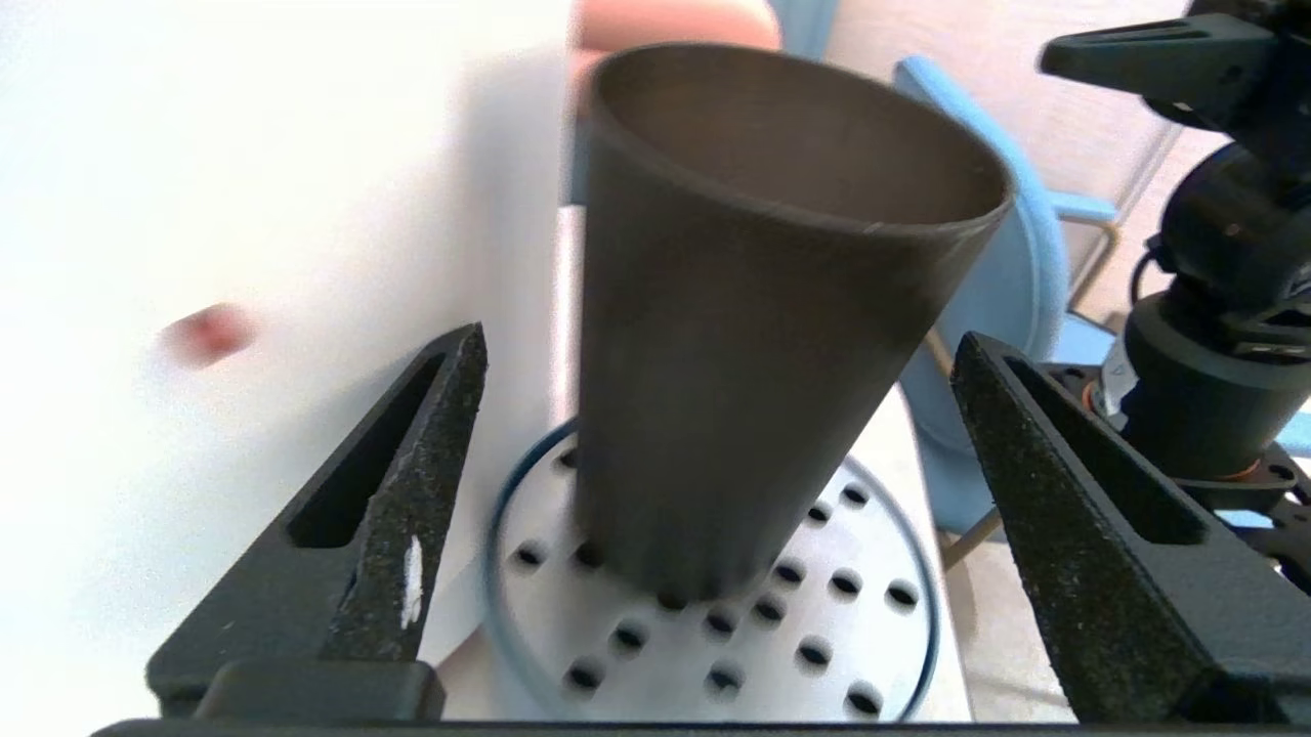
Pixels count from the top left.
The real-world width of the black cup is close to 7.0 cm.
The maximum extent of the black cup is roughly 11.9 cm.
